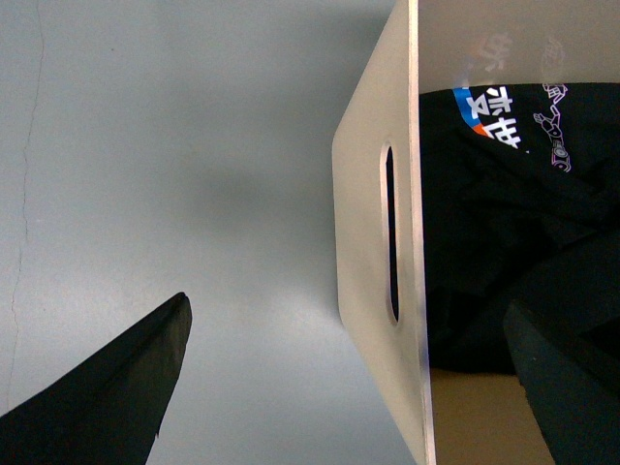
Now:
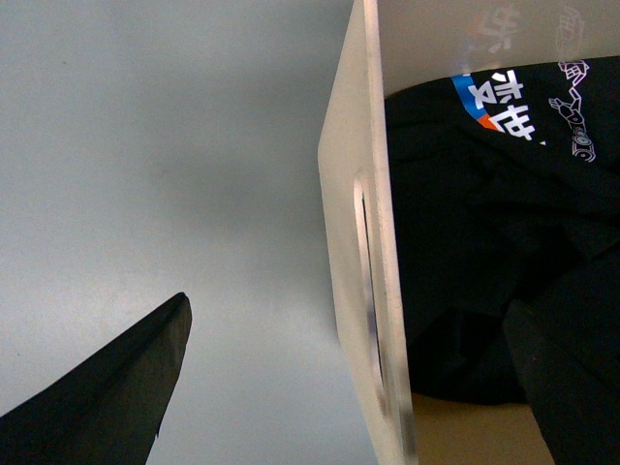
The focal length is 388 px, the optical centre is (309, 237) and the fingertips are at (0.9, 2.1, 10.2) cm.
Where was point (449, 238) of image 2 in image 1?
[442, 227]
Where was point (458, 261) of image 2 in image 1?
[450, 247]
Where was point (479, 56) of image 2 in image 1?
[476, 73]
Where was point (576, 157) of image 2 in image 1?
[555, 167]
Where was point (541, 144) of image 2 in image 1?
[525, 153]
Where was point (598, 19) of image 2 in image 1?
[576, 51]
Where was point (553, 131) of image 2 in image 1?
[536, 142]
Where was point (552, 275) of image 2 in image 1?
[529, 263]
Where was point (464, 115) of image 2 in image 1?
[461, 123]
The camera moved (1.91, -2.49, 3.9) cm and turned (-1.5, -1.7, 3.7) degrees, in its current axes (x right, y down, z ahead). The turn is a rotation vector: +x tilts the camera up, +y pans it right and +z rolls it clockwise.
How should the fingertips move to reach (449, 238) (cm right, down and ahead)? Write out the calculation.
Match in image 1: (442, 227)
Lens distortion: small
Corrected for the turn = (442, 227) rotated by (1.5, 1.7, -3.7) degrees = (454, 208)
Shift in y = 208 - 238 = -30 px
Pixels from centre = 208 - 237 = -29 px
Depth = (focal length · move down - pixels from centre · move ahead) / shift = (388 · (-2.49) - (-29) · 3.9) / (-30) = (-966.12 - (-113.1)) / (-30) = -853.02 / (-30) = 28.4 cm
Right of the camera = (x - centre x) · depth / focal length = (449 - 309) · 28.4 / 388 = 10.2 cm
Down from the camera = (y - centre y) · depth / focal length = (238 - 237) · 28.4 / 388 = 0.1 cm
From the fingertips = (right, down, depth) - fingertips = (10.2, 0.1, 28.4) - (0.9, 2.1, 10.2) = (9.3, -2.0, 18.2) cm
Between the fingers? no
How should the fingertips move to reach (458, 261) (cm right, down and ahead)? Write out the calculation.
Match in image 1: (450, 247)
Lens distortion: small
Corrected for the turn = (450, 247) rotated by (1.5, 1.7, -3.7) degrees = (463, 227)
Shift in y = 227 - 261 = -34 px
Pixels from centre = 227 - 237 = -10 px
Depth = (focal length · move down - pixels from centre · move ahead) / shift = (388 · (-2.49) - (-10) · 3.9) / (-34) = (-966.12 - (-39)) / (-34) = -927.12 / (-34) = 27.3 cm
Right of the camera = (x - centre x) · depth / focal length = (458 - 309) · 27.3 / 388 = 10.5 cm
Down from the camera = (y - centre y) · depth / focal length = (261 - 237) · 27.3 / 388 = 1.7 cm
From the fingertips = (right, down, depth) - fingertips = (10.5, 1.7, 27.3) - (0.9, 2.1, 10.2) = (9.6, -0.4, 17.1) cm
Between the fingers? no
